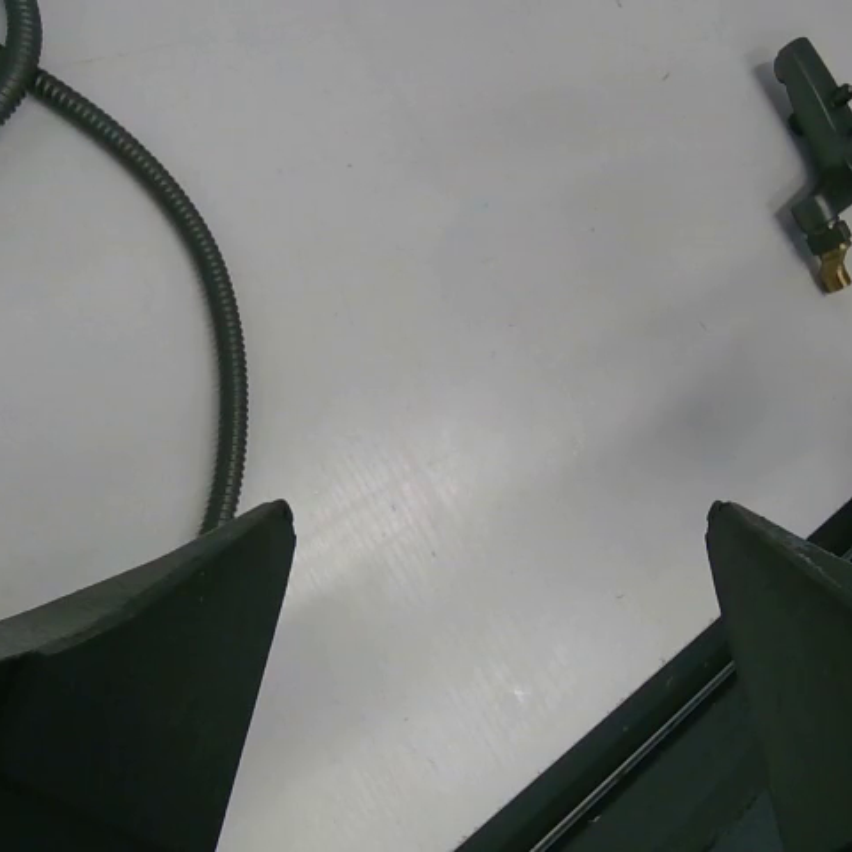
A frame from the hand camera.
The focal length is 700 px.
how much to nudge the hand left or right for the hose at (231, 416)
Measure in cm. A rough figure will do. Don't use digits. left: thirteen centimetres
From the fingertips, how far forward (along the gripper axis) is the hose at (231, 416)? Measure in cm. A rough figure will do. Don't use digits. fourteen centimetres
